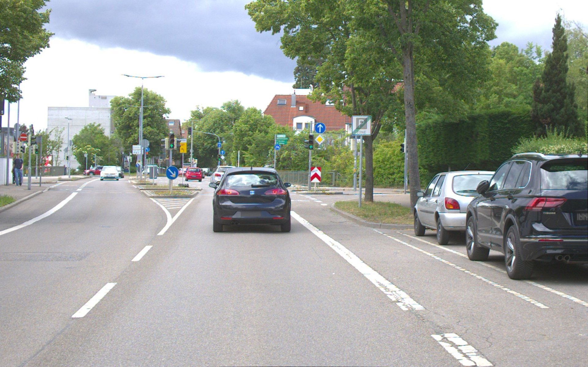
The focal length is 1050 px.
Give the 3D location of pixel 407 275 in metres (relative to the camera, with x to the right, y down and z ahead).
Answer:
(1.63, 1.33, 14.76)

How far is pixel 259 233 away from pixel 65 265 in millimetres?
7740

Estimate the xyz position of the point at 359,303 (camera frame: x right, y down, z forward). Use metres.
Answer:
(0.76, 1.39, 11.83)

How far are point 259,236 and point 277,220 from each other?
50 cm

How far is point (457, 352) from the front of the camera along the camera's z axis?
8.66 meters

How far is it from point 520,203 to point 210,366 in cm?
693

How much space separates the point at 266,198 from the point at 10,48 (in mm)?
8897

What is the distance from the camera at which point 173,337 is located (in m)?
9.48

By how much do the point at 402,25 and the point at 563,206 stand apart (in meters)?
13.1

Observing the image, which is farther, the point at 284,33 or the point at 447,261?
the point at 284,33

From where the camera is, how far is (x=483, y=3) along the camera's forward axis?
24675 millimetres

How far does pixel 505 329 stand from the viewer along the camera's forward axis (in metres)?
9.86

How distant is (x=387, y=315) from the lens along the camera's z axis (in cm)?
1075

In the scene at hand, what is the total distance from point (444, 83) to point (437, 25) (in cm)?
617

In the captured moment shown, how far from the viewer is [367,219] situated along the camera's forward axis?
1065 inches

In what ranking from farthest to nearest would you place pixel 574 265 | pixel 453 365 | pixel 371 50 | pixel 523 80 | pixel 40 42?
pixel 523 80, pixel 40 42, pixel 371 50, pixel 574 265, pixel 453 365

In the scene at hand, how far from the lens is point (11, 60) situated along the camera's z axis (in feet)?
95.8

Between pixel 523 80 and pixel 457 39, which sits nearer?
pixel 457 39

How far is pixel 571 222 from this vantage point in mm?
12889

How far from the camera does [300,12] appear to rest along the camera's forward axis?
31719mm

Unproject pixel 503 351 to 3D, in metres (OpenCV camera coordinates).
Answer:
(1.74, 1.41, 8.66)

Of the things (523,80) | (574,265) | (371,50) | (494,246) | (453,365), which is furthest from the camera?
(523,80)

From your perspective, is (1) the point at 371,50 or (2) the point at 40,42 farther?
(2) the point at 40,42
